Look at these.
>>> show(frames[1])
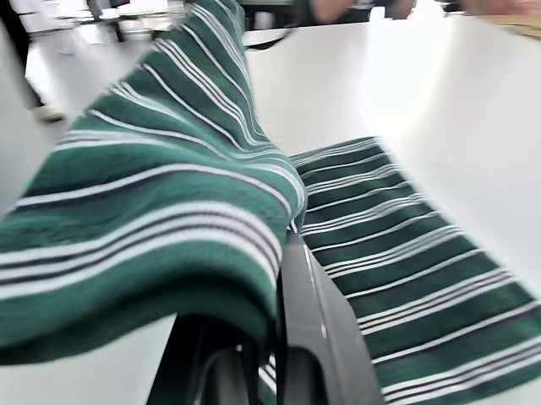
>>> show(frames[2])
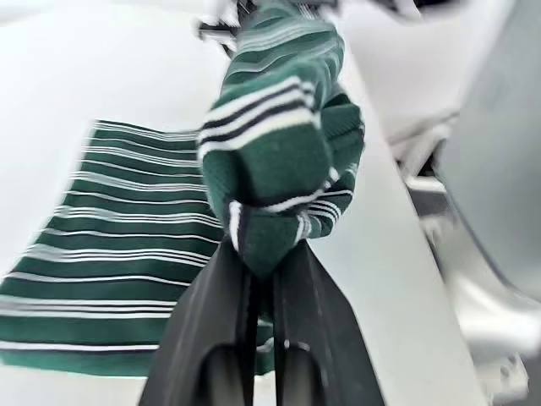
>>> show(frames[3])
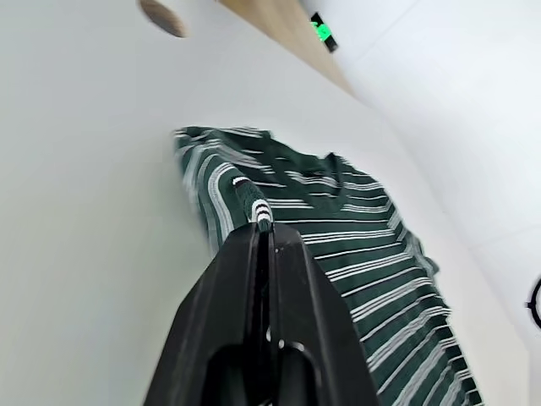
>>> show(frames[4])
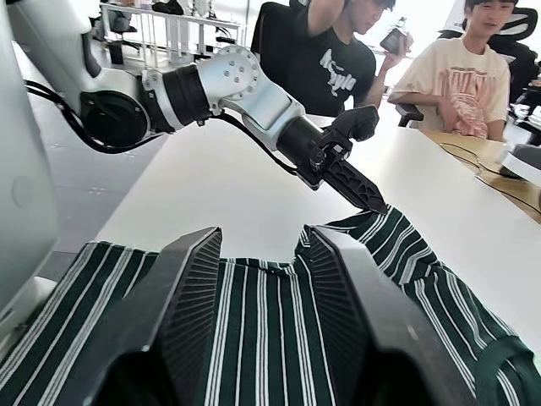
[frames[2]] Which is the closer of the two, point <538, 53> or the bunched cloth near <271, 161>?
The bunched cloth near <271, 161>.

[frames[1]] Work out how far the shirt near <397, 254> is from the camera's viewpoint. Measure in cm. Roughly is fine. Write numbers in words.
Seventeen centimetres.

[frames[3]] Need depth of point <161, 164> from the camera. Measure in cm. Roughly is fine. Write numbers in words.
Seventeen centimetres.

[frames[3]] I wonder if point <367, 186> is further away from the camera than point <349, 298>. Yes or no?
Yes.

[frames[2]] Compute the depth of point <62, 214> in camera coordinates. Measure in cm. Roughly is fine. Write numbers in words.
Twenty centimetres.

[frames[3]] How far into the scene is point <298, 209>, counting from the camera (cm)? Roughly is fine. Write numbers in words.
Twenty-three centimetres.

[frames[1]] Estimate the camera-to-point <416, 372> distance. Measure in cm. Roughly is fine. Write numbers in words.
Twelve centimetres.

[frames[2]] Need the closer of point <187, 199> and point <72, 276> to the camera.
Point <72, 276>.

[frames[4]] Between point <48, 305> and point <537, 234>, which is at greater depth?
Point <537, 234>.

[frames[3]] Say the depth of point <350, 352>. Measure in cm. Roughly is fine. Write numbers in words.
Five centimetres.

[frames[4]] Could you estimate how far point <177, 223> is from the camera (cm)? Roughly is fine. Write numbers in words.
Thirty-two centimetres.

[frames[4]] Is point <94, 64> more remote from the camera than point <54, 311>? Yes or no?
Yes.

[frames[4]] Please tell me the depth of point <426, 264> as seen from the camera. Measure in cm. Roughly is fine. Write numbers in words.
Thirty centimetres.

